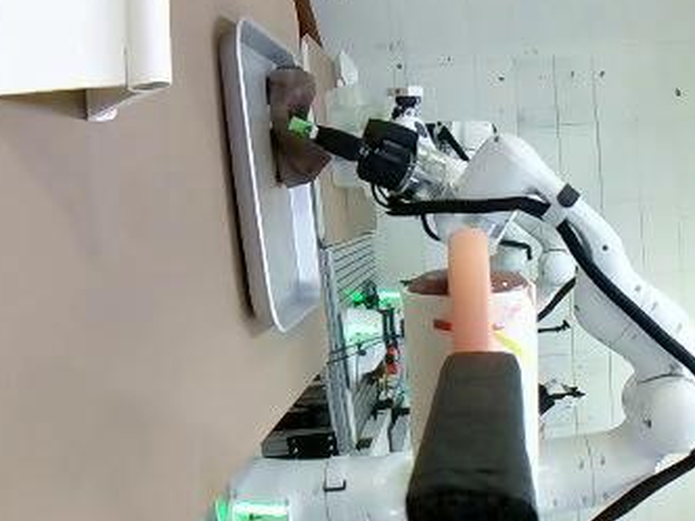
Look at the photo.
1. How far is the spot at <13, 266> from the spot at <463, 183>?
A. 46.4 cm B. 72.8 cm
B
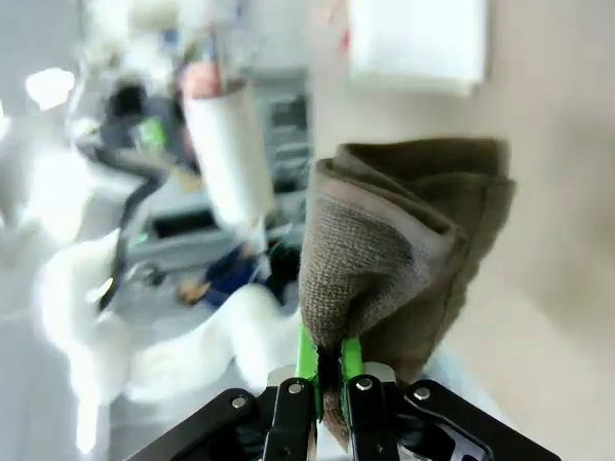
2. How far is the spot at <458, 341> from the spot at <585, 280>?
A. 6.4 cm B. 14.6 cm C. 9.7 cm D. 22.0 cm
D
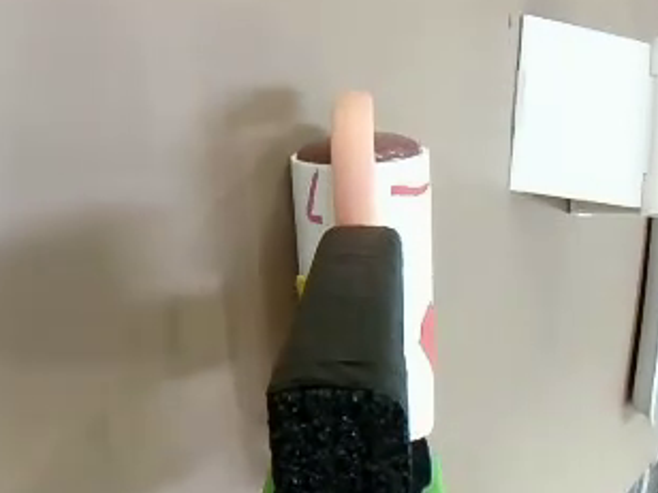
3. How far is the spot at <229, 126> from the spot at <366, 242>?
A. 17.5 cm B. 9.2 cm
B
